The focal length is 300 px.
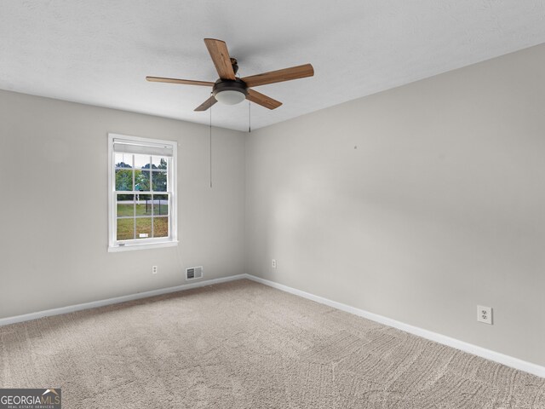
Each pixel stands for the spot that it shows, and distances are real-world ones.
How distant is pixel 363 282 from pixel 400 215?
3.01 ft

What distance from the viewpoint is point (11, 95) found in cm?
329

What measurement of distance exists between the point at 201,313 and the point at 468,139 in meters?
3.36

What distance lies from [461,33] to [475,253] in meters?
1.79

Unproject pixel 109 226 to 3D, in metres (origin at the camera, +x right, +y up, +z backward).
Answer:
(-2.13, -0.28, -3.92)

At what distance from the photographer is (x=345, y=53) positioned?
249 centimetres

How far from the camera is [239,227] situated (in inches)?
205

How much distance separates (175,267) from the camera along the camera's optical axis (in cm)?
450

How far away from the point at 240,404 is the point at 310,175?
2.86 metres

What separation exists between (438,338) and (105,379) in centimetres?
290

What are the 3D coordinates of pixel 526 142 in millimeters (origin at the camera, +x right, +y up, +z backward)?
(2013, 489, -2379)

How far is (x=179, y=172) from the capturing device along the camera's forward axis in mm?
4508

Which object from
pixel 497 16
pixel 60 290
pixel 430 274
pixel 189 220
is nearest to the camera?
pixel 497 16

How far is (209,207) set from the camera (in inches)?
191

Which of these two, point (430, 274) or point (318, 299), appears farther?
point (318, 299)

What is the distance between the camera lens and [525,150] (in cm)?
238

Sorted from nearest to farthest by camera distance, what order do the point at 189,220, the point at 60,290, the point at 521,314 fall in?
the point at 521,314
the point at 60,290
the point at 189,220

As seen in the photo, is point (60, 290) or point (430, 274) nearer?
point (430, 274)

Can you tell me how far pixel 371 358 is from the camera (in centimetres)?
258

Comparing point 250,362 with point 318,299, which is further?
point 318,299

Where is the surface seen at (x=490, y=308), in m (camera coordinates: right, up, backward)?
(1.86, -0.88, -2.55)

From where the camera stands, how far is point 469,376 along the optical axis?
2.31 m

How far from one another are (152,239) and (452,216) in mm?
3780
